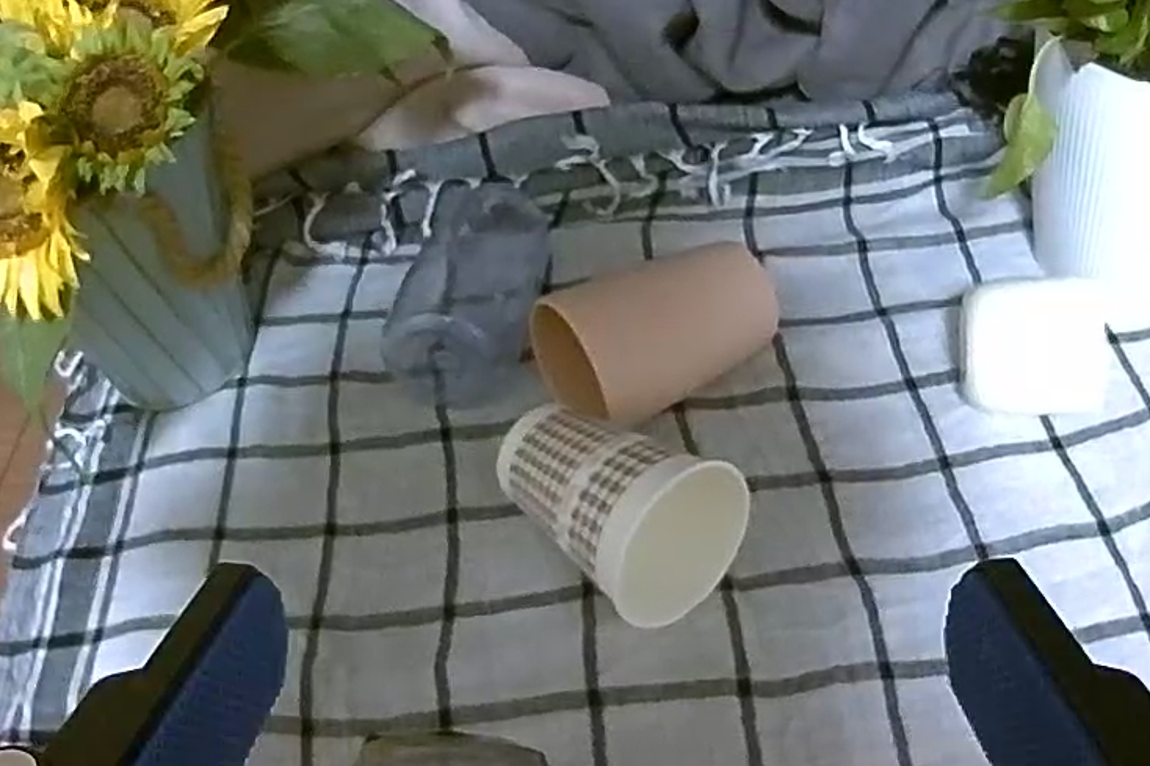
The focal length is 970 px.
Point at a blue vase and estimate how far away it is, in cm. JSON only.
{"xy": [169, 336], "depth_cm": 48.4}
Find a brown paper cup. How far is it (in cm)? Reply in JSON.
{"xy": [630, 343], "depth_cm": 43.7}
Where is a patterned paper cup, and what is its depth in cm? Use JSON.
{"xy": [647, 520], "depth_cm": 35.5}
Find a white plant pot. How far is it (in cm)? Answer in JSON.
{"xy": [1144, 188], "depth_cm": 42.2}
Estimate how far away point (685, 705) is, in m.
0.36
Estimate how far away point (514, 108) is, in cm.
63.5
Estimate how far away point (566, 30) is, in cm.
63.8
